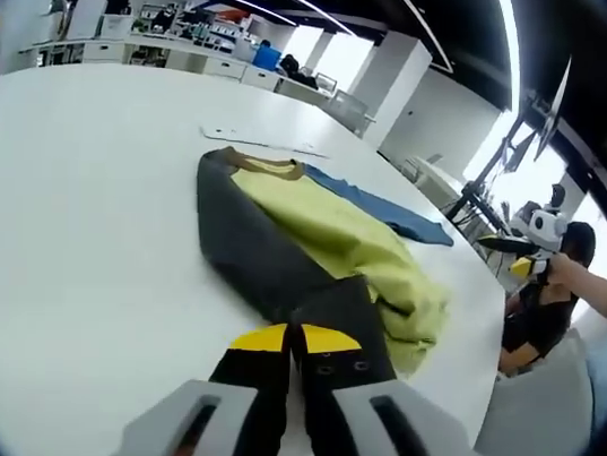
Report the depth value at pixel column 244, row 61. Answer in feet.
Answer:
Approximately 6.9 feet
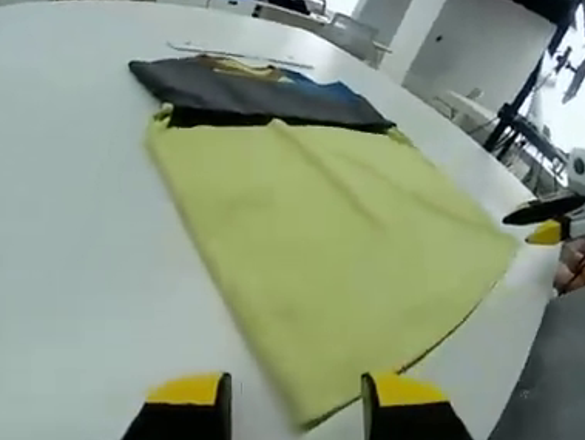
Report the depth value at pixel column 520, row 328. Answer in feet.
Answer:
Approximately 0.8 feet
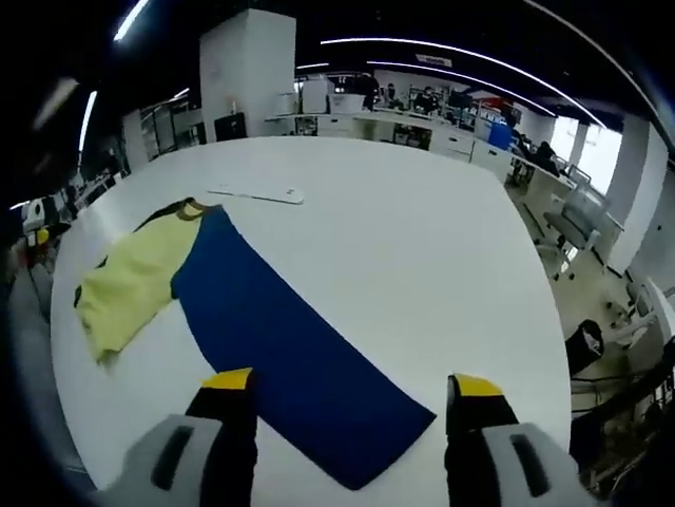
Report the depth value at pixel column 394, row 263. Answer in feet.
Answer:
Approximately 0.9 feet
